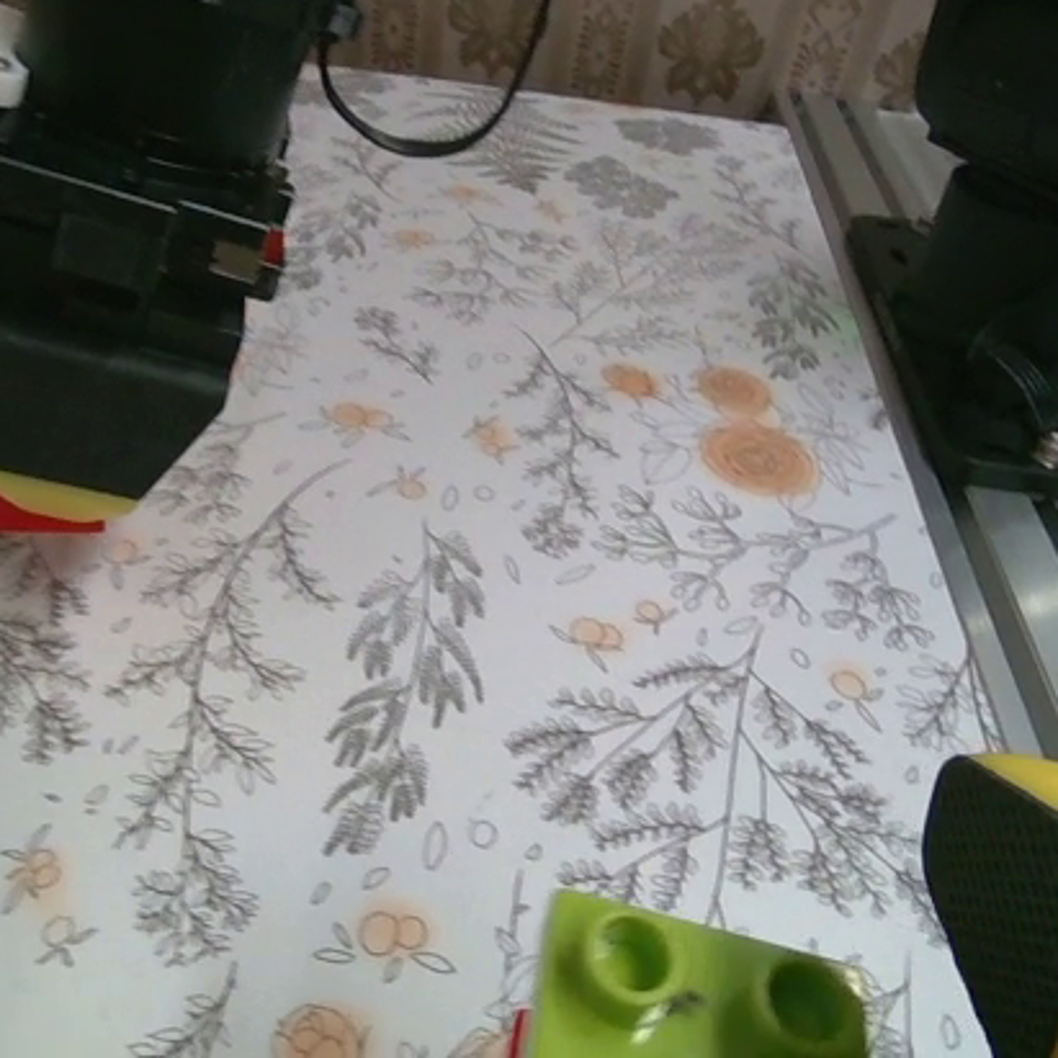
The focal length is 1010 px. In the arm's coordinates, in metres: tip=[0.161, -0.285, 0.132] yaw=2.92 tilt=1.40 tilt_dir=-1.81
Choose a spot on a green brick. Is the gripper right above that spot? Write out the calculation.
Green brick: pixel (698, 994)
Going straight down, the gripper lands: below the picture
Offset right in the picture ~ 0.025 m
Offset up in the picture ~ -0.011 m (measured in the arm's xy plane; from this camera angle, the point appears above the landing spot)
Picture right, in the arm's axes = (cos(yaw), sin(yaw)) = (cos(2.92), sin(2.92)) = (-0.976, 0.220)
Picture up, in the arm's axes = (-sin(yaw), cos(yaw)) = (-0.220, -0.976)
Move = offset right * picture right + offset up * picture up = 0.025 * (-0.976, 0.220) + (-0.011) * (-0.220, -0.976) = (-0.022, 0.016) m
New position = tip + move = (0.161, -0.285) + (-0.022, 0.016) = (0.139, -0.269) m
Distance to move = sqrt((-0.022)**2 + 0.016**2) = 0.027 m
Lined up (within 0.02 m)? 0.027 >= 0.02, so no
